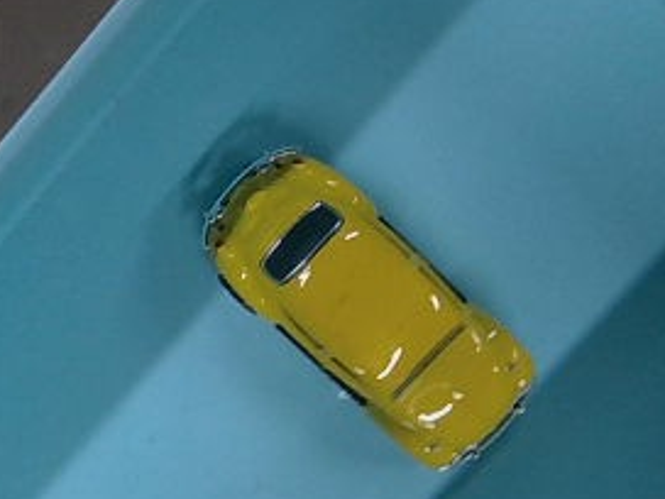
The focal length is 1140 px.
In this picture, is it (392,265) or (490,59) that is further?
(490,59)

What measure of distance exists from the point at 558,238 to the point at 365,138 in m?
0.069

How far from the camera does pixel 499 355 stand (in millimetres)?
338

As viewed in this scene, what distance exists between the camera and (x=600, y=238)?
0.368 m

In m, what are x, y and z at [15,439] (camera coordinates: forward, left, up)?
(0.342, 0.098, -0.059)

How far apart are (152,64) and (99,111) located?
0.021m

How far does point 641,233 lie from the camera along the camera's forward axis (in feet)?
1.215

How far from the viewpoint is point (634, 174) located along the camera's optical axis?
368 millimetres

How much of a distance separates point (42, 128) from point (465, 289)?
16.2cm

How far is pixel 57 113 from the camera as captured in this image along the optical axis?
24.8 centimetres

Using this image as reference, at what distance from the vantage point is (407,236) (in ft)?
1.171

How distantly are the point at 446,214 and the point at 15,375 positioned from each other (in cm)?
14.1

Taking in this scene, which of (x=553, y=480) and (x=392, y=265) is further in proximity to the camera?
(x=553, y=480)

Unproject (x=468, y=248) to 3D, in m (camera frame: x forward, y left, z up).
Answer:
(0.361, -0.041, 0.000)

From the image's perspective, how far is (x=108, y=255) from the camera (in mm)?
341

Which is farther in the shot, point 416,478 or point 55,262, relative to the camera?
point 416,478

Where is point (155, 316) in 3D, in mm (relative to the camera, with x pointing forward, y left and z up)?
(345, 54, -20)

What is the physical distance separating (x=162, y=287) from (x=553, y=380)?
128 millimetres

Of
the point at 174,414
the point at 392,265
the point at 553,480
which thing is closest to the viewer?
the point at 392,265

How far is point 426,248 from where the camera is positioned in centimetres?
35.9

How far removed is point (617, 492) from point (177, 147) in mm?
180

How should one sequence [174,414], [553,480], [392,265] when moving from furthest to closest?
[553,480] → [174,414] → [392,265]

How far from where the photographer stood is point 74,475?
1.137 feet
